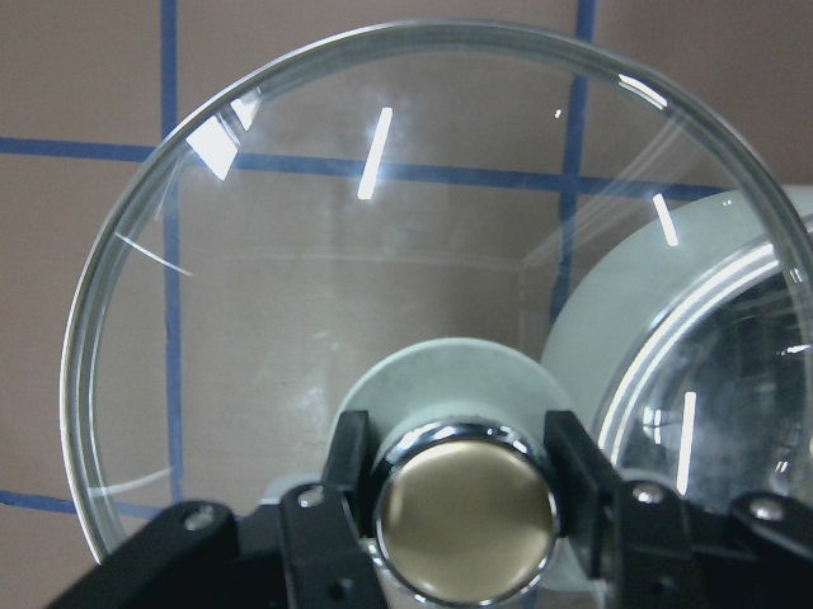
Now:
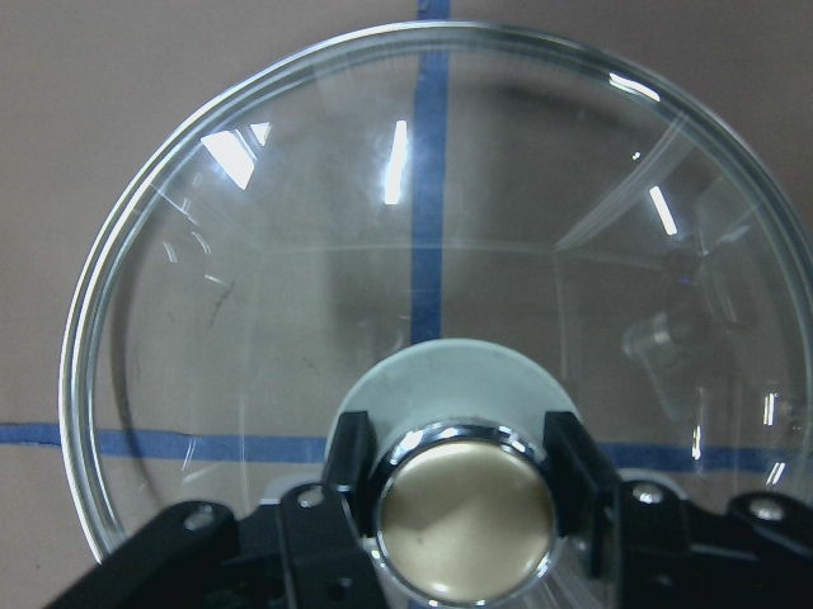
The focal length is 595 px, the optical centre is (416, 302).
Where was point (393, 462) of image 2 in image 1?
moved
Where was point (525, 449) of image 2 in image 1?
moved
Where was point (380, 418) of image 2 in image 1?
moved
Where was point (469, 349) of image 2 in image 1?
moved
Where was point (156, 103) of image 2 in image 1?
out of view
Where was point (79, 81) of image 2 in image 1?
out of view
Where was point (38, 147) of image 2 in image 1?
out of view
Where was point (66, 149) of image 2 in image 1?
out of view
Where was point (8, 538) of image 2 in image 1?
out of view
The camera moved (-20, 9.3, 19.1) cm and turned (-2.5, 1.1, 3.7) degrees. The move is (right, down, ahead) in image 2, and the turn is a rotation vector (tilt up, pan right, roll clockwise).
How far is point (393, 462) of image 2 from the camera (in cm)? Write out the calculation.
Match in image 1: it moved, so can't triangulate
Depth by eye ~ 12.0 cm
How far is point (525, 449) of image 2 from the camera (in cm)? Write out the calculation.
Match in image 1: it moved, so can't triangulate
Depth by eye ~ 12.1 cm
